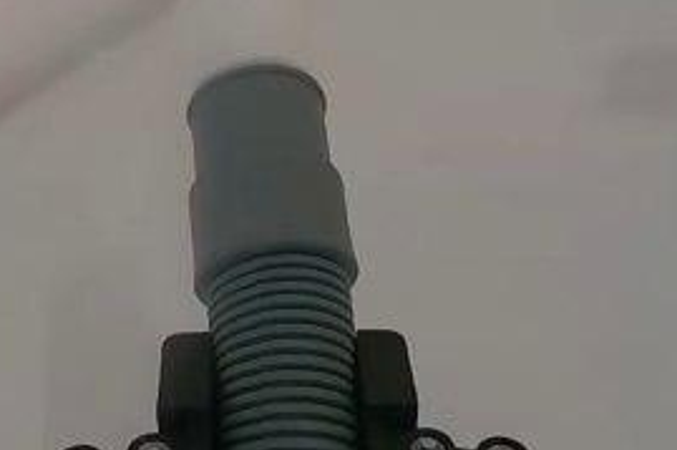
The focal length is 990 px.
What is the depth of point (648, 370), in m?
0.218
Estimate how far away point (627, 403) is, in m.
0.213
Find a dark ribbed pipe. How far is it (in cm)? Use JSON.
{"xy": [280, 431], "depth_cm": 15.1}
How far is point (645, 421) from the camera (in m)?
0.210
